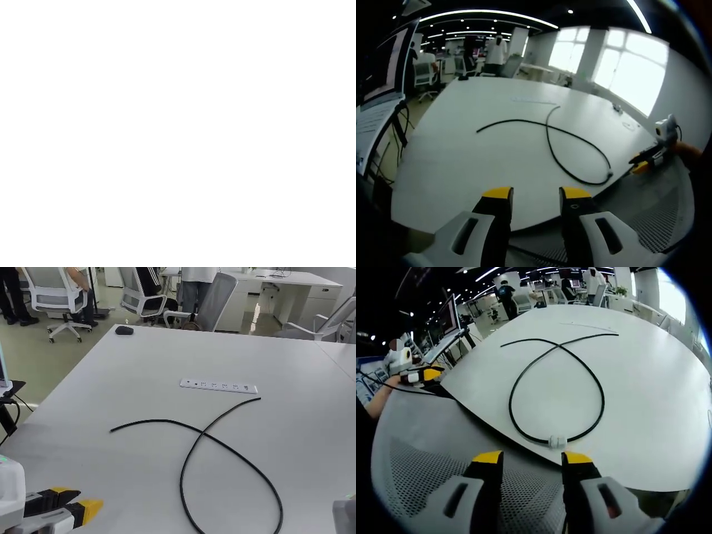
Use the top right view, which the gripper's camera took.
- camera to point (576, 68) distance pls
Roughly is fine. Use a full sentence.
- Point (576, 68) has a depth from the camera of 2962 mm.
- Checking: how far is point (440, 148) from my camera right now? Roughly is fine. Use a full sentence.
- Point (440, 148) appears at a camera distance of 262 mm.
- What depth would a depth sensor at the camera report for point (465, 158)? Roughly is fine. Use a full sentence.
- From where the picture was taken, point (465, 158) is about 268 mm away.
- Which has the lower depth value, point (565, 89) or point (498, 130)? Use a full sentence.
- For point (565, 89) versus point (498, 130), closer to the camera is point (498, 130).
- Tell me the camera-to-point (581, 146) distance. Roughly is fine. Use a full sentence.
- Seen from the camera, point (581, 146) lies at a depth of 442 mm.
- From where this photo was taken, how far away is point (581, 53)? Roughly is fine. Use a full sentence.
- The distance from the camera to point (581, 53) is 2682 mm.
